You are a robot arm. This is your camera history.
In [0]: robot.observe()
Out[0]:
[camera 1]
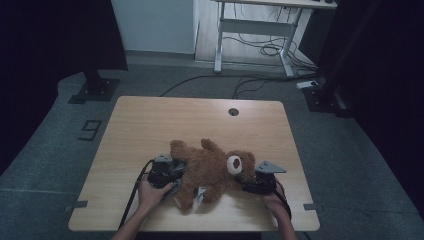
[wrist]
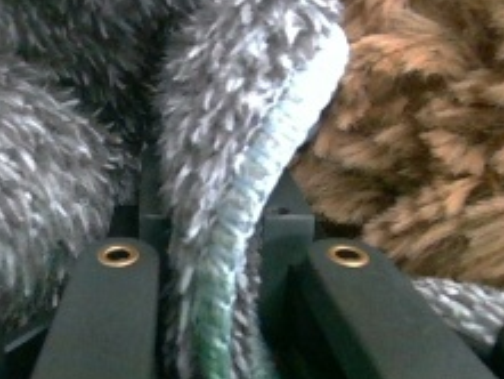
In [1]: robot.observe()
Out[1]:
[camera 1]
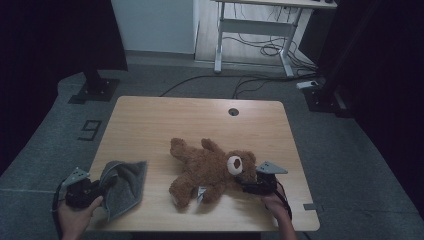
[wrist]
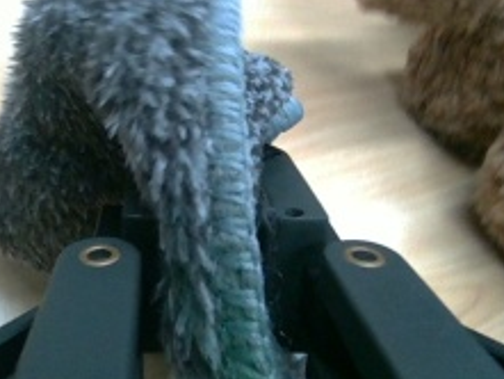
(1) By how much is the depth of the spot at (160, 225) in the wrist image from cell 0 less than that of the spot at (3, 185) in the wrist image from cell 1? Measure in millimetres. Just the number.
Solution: 37
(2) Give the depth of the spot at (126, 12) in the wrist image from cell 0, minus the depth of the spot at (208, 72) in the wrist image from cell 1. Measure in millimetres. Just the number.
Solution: 29
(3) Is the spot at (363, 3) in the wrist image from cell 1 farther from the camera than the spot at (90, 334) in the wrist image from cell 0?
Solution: yes
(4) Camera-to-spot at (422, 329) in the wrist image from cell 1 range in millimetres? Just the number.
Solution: 64
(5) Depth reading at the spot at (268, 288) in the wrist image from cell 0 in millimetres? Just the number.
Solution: 83
